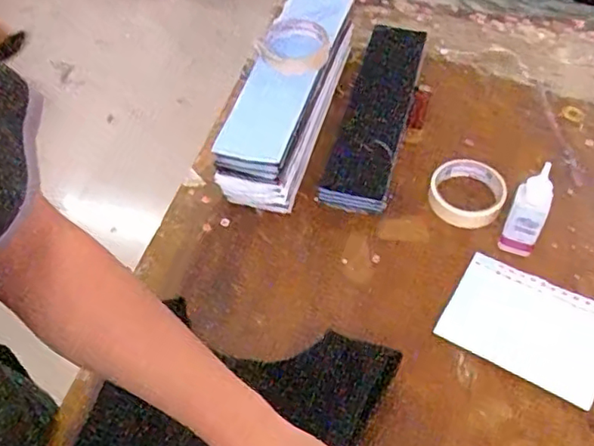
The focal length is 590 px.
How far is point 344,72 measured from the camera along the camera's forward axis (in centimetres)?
89.7

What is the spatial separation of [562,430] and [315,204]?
14.42 inches

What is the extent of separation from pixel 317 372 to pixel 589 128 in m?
0.503

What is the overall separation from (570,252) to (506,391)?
0.200 meters

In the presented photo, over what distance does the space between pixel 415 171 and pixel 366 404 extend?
347 mm

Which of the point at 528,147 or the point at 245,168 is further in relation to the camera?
the point at 528,147

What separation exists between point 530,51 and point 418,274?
1.445 ft

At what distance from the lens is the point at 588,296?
0.666 meters

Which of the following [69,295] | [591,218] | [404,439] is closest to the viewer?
[69,295]

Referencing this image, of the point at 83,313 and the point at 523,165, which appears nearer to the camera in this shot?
the point at 83,313

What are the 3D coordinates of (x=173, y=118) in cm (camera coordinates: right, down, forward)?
(-43.5, -36.8, 208.2)

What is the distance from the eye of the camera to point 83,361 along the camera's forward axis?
0.444 meters

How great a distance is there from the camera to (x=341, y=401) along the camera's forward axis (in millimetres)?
606

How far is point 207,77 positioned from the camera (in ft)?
7.290

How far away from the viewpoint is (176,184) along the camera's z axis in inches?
84.50

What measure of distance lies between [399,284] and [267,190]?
0.188 m

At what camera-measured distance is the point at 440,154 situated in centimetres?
82.4

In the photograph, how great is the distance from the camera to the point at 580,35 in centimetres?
88.6

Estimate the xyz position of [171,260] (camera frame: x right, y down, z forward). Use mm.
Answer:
(-151, 45, 710)

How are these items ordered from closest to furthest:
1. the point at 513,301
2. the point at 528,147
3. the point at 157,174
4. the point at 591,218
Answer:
the point at 513,301 → the point at 591,218 → the point at 528,147 → the point at 157,174

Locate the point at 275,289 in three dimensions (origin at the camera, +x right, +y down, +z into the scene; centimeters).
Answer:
(-2.5, 7.7, 69.3)

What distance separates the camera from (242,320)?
2.184ft

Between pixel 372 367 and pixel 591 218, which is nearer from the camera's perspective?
pixel 372 367
